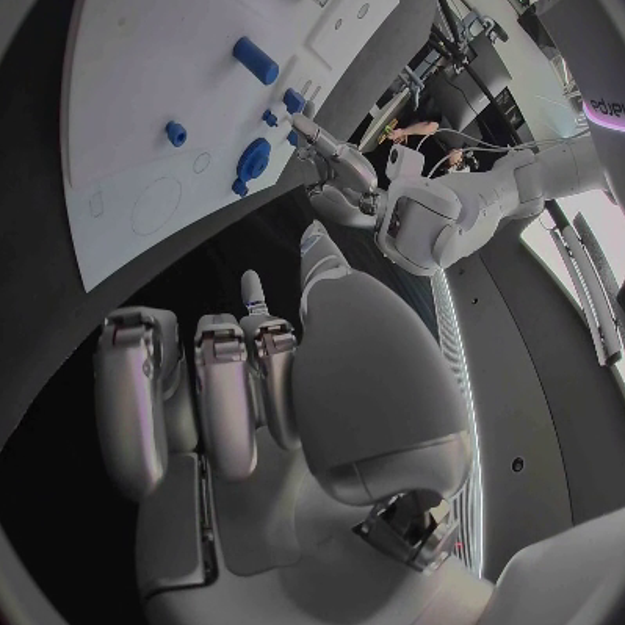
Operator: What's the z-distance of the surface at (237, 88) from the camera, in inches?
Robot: Close to 5.4 in.
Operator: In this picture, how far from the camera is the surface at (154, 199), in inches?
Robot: The camera is 6.3 in from the surface at (154, 199).
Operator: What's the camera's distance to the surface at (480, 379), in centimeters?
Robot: About 134.9 cm from the camera.
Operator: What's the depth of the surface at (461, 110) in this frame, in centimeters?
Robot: I'd estimate 99.0 cm.
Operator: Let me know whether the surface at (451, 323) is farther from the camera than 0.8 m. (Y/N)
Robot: Y
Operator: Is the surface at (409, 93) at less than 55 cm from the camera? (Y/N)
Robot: N
